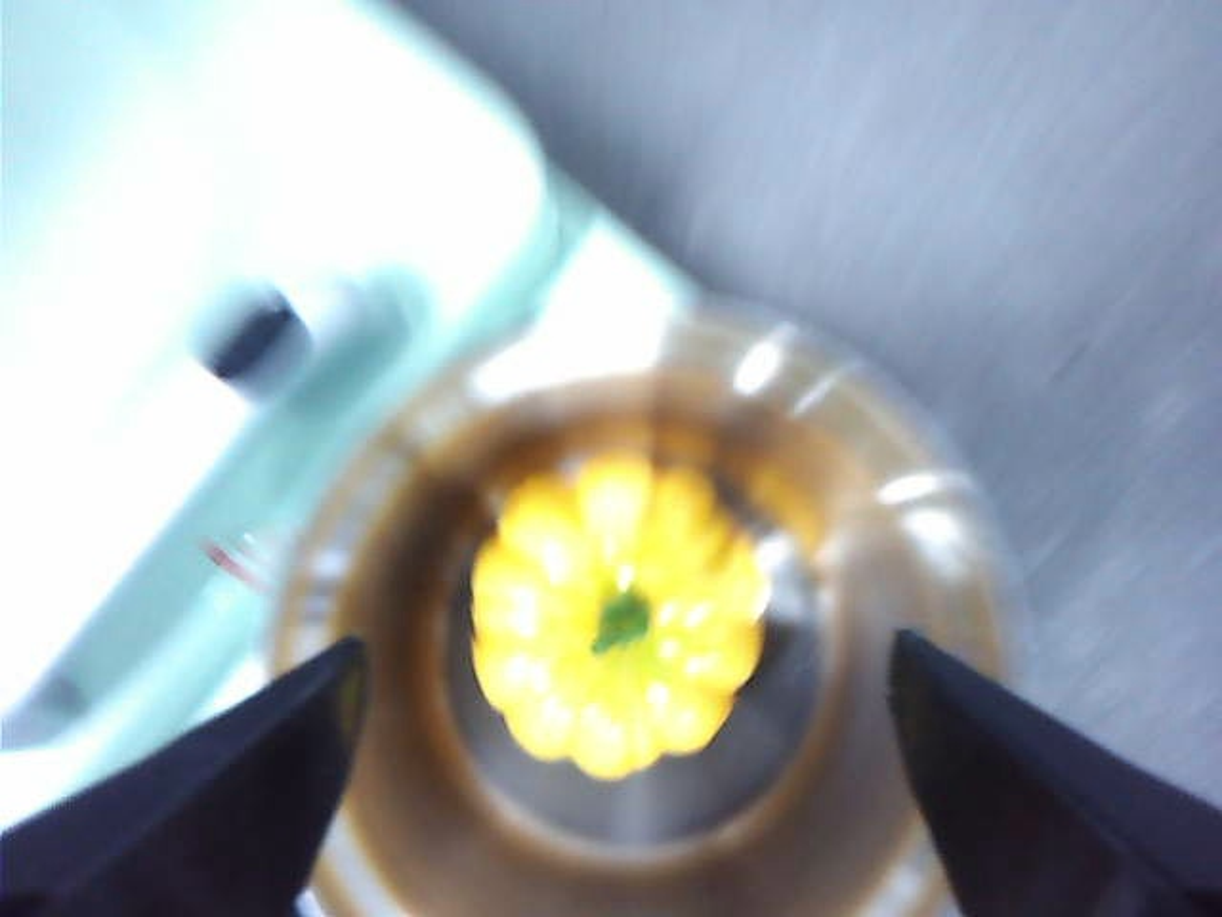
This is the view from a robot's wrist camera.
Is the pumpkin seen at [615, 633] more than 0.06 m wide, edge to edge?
Yes
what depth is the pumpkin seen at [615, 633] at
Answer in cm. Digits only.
20.7
